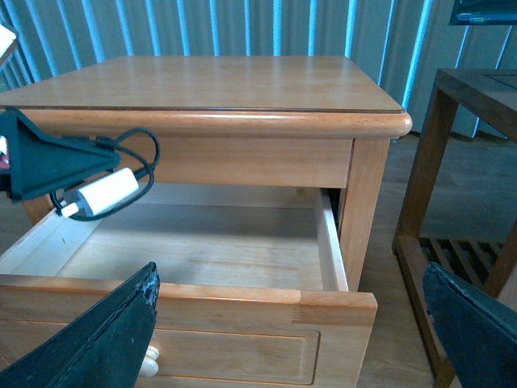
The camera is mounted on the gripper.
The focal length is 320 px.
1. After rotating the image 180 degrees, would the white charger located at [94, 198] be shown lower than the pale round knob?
yes
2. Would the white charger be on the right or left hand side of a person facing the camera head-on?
right
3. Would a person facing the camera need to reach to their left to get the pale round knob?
no
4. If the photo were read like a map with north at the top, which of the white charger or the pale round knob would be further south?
the pale round knob
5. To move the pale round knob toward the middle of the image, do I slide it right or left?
right
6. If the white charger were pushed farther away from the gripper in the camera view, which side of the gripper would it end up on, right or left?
left
